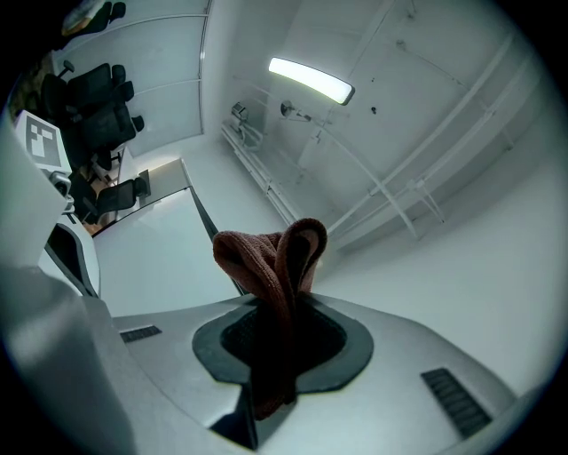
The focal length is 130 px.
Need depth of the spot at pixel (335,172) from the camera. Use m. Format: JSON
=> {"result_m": 2.112}
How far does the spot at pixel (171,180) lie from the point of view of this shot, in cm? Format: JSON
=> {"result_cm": 216.0}
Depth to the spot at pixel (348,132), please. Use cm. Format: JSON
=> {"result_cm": 162.8}
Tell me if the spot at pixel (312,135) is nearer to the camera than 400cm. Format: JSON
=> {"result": true}
